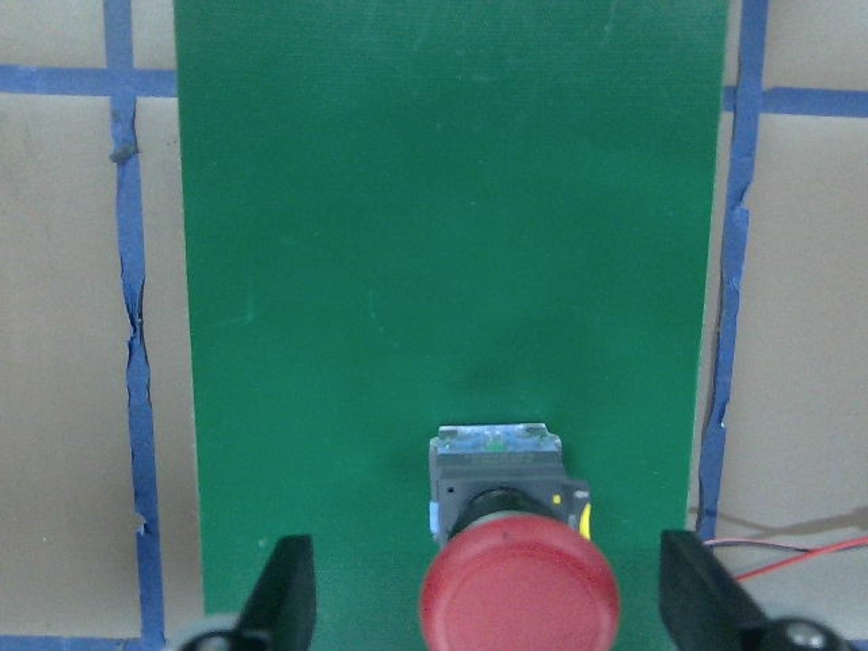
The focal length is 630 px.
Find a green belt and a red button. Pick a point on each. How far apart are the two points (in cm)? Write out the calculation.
Green belt: pixel (446, 244), depth ≈ 18.2 cm
Red button: pixel (520, 598), depth ≈ 14.0 cm
Gap in the image plane ≈ 8.5 cm
Depth gap = 18.2 - 14.0 = 4.2 cm
Straight-line distance = sqrt(gap in the image plane^2 + depth gap^2) = sqrt(8.5^2 + 4.2^2) = 9.5 cm
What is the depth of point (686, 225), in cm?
18.1
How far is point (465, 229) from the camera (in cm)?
18.1
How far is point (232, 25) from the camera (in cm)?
16.9
